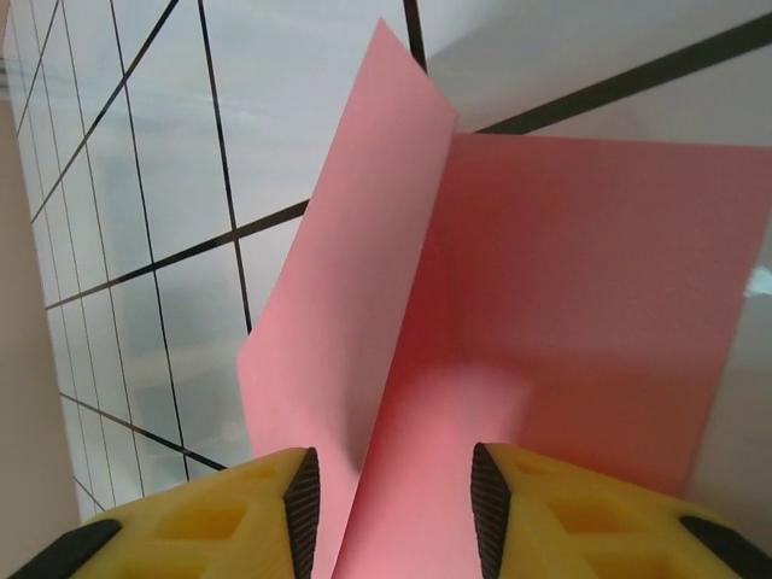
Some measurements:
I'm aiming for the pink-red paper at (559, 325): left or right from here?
right

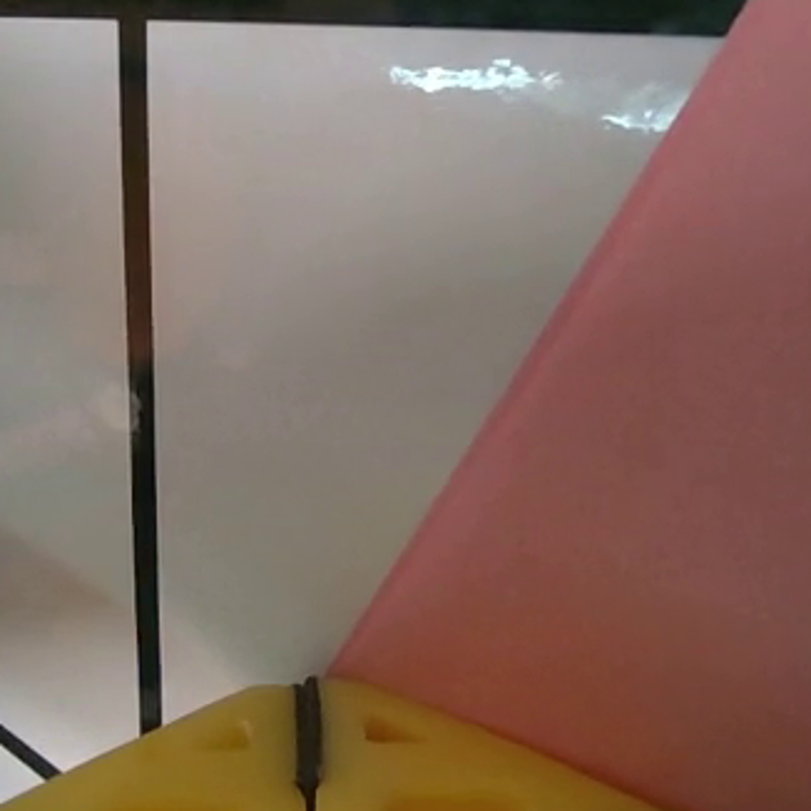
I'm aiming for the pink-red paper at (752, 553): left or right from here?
right

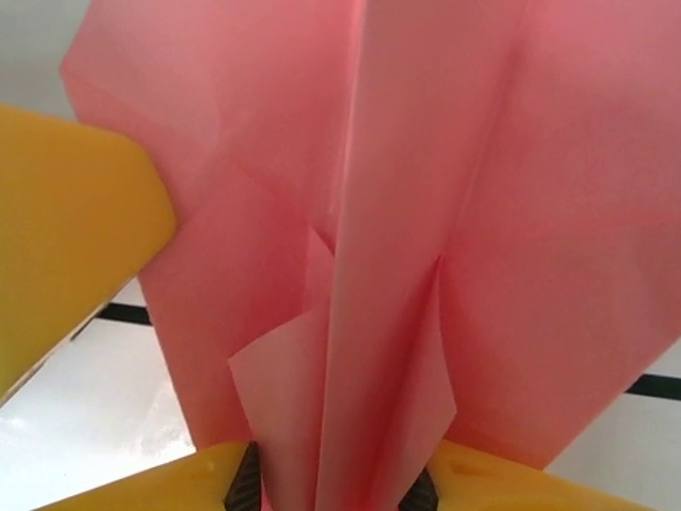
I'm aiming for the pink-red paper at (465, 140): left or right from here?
right

